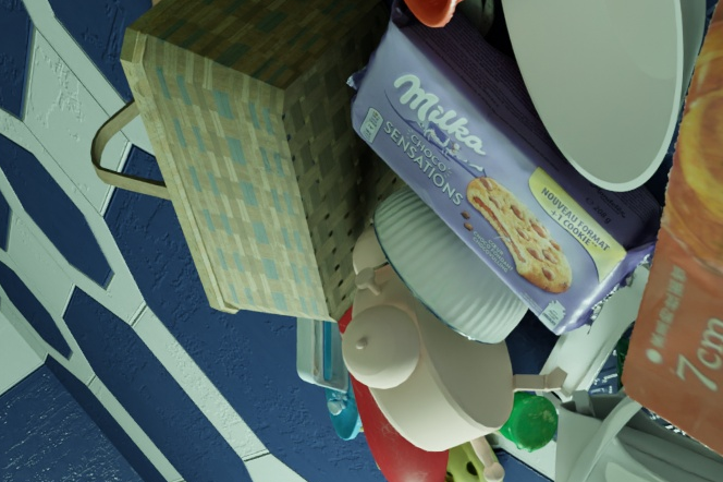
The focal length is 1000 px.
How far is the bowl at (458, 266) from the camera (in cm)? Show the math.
Edges: (377, 207), (507, 337)
Physical span ≈ 11.7 cm
Span in the image = √((507 - 377)² + (337 - 207)²) = 184 px
Distance = focal length × physical span / span in the image = 1000 × 11.7 / 184 = 63.6 cm
